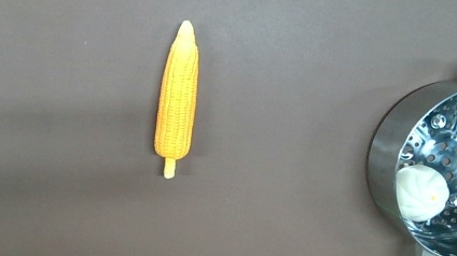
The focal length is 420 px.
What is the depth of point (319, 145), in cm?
59.1
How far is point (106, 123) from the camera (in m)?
0.58
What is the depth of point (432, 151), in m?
0.59
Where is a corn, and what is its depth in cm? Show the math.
Pixel: (172, 128)
Edges: (168, 178), (187, 21)
Size in pixels = √((187 - 168)² + (178 - 21)²) = 158 px
Real size ≈ 21.2 cm
Distance from the camera = focal length × real size / size in pixels = 420 × 21.2 / 158 = 56.4 cm
